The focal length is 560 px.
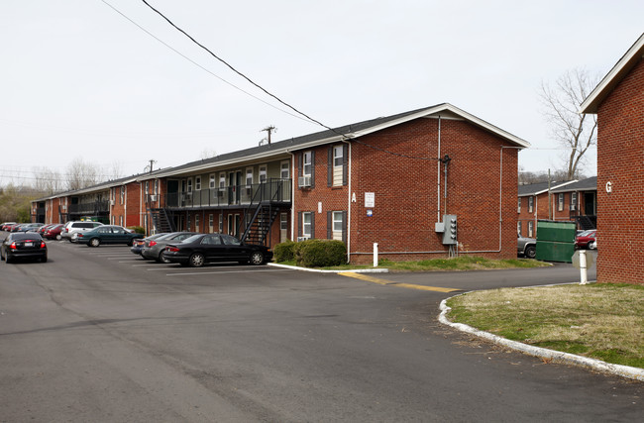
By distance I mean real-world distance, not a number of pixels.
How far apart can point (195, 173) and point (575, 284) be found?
117 ft

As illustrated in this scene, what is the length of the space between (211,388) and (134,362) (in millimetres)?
1741

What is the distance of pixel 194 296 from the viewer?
580 inches

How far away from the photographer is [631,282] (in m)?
14.9

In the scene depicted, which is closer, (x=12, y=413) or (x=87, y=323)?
(x=12, y=413)

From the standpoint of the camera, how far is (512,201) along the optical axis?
2838 centimetres

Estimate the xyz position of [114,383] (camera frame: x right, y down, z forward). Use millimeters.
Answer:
(-2318, 1925, 6254)

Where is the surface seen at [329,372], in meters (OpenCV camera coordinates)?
(0.09, 1.99, 6.89)

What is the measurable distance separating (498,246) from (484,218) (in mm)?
1623

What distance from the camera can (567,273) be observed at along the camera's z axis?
71.9 feet

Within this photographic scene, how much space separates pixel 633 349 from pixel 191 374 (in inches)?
228

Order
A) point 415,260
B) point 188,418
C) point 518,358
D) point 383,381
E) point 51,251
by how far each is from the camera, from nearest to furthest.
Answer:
point 188,418 → point 383,381 → point 518,358 → point 415,260 → point 51,251

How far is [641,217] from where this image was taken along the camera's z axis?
14.6 meters

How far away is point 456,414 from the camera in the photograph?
17.5 feet

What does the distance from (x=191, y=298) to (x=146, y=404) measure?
8.92m

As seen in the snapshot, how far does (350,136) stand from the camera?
24.2 metres

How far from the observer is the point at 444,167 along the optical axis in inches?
1048

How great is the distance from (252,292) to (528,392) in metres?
10.4

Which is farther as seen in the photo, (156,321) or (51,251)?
(51,251)

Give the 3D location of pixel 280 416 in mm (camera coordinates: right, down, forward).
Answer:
(-383, 1910, 5215)

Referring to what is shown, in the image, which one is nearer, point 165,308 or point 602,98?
point 165,308

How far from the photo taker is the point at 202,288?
16641mm

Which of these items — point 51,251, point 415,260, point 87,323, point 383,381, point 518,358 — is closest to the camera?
point 383,381
